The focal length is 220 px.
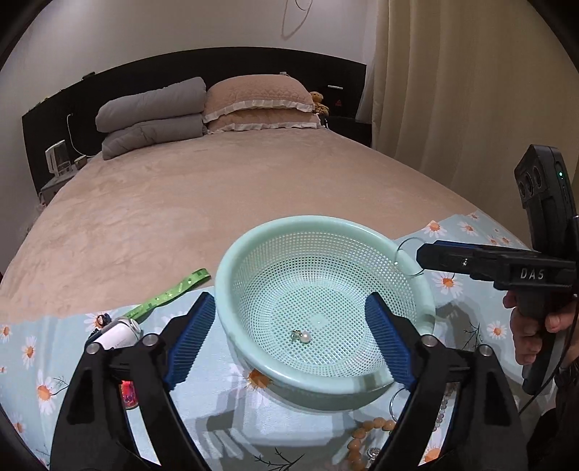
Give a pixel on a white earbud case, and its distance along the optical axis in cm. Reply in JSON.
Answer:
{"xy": [118, 335], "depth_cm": 17.0}

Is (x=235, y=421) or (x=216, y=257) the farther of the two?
(x=216, y=257)

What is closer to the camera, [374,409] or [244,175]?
[374,409]

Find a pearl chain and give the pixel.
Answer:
[443, 406]

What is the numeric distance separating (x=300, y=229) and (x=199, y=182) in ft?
1.237

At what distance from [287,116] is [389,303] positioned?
1.239 metres

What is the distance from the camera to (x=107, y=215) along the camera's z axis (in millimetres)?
401

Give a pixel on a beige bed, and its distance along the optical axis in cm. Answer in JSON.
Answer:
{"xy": [217, 188], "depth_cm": 50.0}

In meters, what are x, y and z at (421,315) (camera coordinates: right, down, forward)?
(0.124, 0.074, 0.173)

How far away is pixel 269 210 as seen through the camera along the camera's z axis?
0.431 meters

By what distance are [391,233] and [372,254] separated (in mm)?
151

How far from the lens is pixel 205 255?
312 millimetres

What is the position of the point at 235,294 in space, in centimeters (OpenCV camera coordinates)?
(-4.9, 5.3, 19.2)

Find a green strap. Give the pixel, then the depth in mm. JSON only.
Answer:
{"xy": [174, 290], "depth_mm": 248}

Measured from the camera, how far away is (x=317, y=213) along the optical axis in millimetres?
433

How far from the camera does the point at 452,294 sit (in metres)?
0.267

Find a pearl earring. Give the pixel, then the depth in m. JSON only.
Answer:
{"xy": [303, 337], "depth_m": 0.223}

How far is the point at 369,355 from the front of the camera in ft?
0.681

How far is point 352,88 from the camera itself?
1.577m

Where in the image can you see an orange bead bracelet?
(366, 431)

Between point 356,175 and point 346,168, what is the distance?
55 mm

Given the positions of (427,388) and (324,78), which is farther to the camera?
(324,78)

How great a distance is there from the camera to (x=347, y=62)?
4.705 feet
